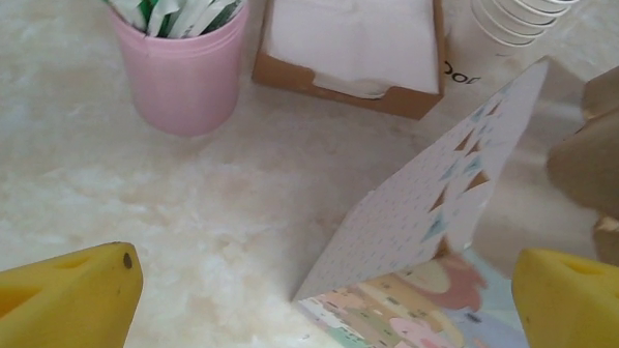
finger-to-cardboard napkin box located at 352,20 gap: 40.5 centimetres
